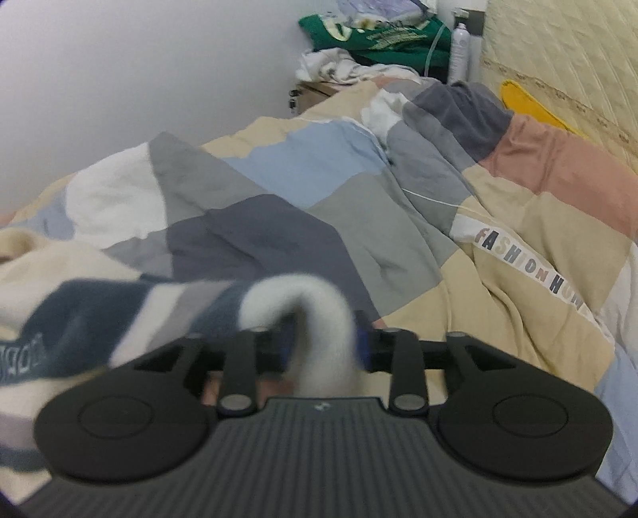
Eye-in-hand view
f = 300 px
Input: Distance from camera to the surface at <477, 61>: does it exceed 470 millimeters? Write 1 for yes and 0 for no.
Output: 1
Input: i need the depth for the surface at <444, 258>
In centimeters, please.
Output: Approximately 27.5 centimeters.
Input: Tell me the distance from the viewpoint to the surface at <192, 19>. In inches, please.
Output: Roughly 24.3 inches.
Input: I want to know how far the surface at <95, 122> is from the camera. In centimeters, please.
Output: Around 67.1 centimeters.
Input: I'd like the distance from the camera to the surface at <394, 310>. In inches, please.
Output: Close to 9.2 inches.
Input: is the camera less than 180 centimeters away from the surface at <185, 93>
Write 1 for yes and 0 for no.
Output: 1
